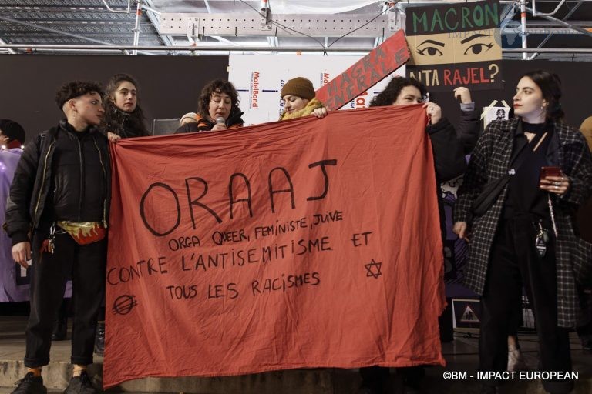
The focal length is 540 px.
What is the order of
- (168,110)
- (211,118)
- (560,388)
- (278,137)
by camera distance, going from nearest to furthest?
(560,388) → (278,137) → (211,118) → (168,110)

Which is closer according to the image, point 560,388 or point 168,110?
point 560,388

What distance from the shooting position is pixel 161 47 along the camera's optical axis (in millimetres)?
5305

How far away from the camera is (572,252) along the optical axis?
2561 millimetres

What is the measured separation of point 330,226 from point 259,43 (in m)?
6.33

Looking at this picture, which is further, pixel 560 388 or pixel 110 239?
pixel 110 239

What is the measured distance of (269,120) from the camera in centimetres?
528

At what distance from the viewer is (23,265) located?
2.85m

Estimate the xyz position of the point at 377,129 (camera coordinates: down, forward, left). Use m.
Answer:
(-0.35, 2.84, -0.42)

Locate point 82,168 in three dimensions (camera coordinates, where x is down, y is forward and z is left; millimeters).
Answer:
(-156, 2932, 1155)

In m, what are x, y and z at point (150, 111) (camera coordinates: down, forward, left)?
(-0.89, 5.61, 1.50)

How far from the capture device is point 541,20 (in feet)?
26.2

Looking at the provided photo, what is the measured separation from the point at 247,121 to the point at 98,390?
3035 millimetres

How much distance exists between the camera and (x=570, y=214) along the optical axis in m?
2.66

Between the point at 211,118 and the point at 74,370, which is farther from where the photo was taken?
the point at 211,118

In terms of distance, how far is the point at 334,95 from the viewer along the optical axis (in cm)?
380

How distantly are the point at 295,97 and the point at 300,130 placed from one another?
1.55 feet

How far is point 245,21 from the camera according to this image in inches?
249

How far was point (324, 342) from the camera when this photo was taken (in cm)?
267

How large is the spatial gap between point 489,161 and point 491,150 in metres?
0.06

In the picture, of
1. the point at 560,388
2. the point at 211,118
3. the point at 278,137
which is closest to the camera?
the point at 560,388

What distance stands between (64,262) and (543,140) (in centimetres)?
253

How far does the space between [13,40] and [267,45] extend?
16.7 feet
